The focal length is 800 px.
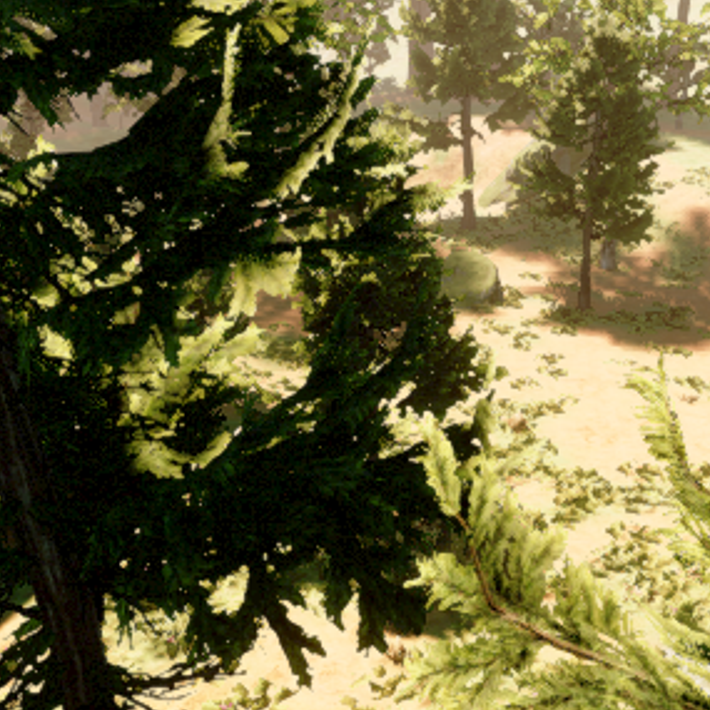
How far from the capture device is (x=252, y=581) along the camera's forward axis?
3.72 meters

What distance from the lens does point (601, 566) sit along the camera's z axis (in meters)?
11.2

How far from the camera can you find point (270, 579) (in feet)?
12.0

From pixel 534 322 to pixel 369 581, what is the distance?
69.3 feet

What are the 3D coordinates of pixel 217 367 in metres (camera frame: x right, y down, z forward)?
(-0.92, 0.10, 6.01)

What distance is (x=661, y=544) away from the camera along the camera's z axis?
11690 mm

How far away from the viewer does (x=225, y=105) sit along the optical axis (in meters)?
3.04

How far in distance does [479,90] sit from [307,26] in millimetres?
30647

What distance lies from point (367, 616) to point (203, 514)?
0.89 meters

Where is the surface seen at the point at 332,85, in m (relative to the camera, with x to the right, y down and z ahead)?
(-0.07, -1.24, 3.82)

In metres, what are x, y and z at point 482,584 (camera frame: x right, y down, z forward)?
(0.42, 0.75, 2.56)

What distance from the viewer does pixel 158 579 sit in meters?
4.00

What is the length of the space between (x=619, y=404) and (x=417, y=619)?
15.2 metres

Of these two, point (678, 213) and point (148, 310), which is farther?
point (678, 213)

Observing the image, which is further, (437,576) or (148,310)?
(148,310)

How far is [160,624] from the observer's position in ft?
34.2

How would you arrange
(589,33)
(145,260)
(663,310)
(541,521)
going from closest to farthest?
(145,260) → (541,521) → (589,33) → (663,310)

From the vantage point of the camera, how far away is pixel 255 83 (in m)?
3.49

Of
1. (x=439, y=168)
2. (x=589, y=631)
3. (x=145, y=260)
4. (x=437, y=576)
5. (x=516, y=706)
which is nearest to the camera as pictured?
(x=516, y=706)

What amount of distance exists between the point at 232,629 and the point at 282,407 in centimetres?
108

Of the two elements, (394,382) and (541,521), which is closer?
(394,382)

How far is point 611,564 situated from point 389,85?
60.0 meters

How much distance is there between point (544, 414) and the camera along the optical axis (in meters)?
17.0
